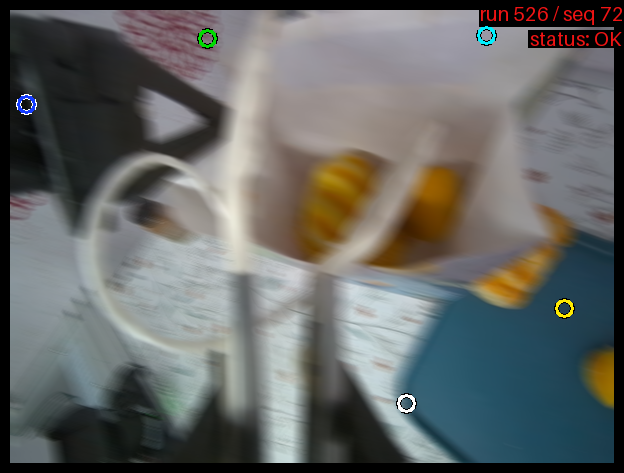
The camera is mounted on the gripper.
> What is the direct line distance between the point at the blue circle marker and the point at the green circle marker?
51.9cm
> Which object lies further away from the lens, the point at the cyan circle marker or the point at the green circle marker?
the point at the green circle marker
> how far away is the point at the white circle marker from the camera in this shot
31.1cm
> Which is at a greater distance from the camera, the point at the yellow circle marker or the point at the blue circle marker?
the point at the yellow circle marker
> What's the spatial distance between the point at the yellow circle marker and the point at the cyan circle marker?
29.6cm
